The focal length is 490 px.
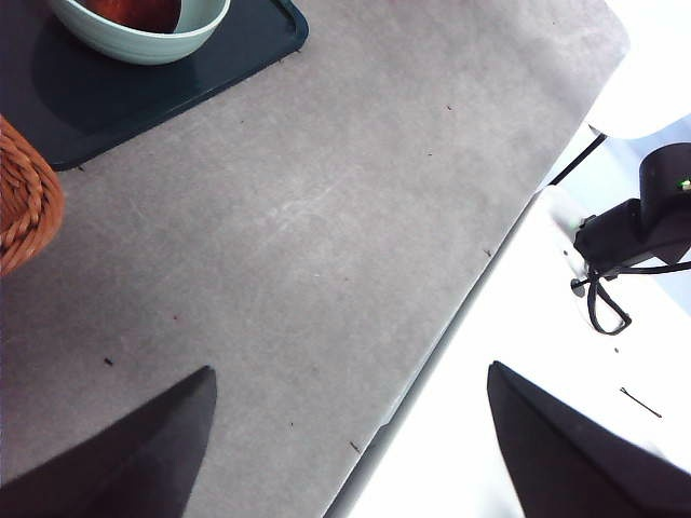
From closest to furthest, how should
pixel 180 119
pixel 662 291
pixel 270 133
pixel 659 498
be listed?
pixel 659 498 → pixel 180 119 → pixel 270 133 → pixel 662 291

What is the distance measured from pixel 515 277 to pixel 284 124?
0.249 metres

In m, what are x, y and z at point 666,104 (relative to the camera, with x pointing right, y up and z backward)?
(0.705, 0.351, -1.108)

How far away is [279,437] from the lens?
0.301m

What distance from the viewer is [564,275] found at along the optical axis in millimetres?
490

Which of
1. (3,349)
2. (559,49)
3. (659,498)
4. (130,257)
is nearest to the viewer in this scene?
(659,498)

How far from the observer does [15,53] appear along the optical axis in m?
0.308

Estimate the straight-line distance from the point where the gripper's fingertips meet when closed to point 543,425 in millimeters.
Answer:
47

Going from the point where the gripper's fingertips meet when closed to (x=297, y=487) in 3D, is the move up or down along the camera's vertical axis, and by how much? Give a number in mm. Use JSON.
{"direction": "down", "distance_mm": 107}

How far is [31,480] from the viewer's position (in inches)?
2.92

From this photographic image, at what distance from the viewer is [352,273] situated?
14.65 inches

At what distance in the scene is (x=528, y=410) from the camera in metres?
0.096

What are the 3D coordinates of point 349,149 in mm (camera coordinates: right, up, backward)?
(-4, 94, -418)

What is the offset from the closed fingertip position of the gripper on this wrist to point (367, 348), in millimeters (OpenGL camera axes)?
(9, -34, -231)

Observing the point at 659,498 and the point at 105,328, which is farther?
the point at 105,328

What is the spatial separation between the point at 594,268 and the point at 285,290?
0.333 m

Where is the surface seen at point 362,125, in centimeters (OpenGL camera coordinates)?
(0.8, 11.9, -43.6)

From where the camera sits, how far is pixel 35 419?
0.248m

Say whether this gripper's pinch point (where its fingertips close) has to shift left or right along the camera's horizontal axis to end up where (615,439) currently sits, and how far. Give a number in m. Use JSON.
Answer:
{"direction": "right", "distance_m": 0.044}

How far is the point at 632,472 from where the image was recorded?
0.074m

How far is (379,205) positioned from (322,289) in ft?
0.323

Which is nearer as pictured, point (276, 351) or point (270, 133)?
point (276, 351)

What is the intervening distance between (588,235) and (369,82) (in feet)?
0.884

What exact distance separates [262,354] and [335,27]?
32.4 cm

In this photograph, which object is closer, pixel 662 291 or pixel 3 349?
pixel 3 349

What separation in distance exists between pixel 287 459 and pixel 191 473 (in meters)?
0.206

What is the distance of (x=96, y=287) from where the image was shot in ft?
0.931
